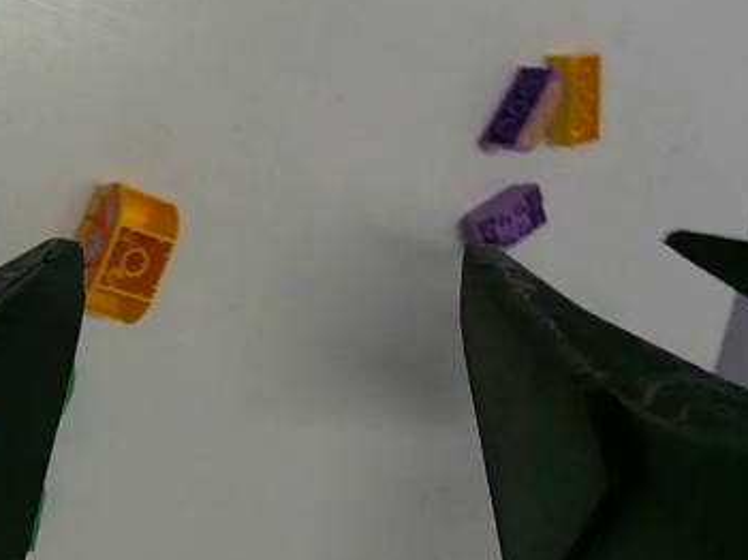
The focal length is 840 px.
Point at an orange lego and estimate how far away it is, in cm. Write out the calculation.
Pixel: (131, 227)
Edges: (98, 313), (143, 193)
Size in the image = sqrt((143 - 98)^2 + (313 - 193)^2) = 128 px
Real size ≈ 6.1 cm
Distance from the camera = focal length * real size / size in the image = 840 * 6.1 / 128 = 40.0 cm
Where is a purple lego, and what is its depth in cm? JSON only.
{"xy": [496, 223], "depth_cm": 56.2}
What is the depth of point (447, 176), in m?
0.554
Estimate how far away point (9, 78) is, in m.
0.387
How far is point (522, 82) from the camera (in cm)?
56.9
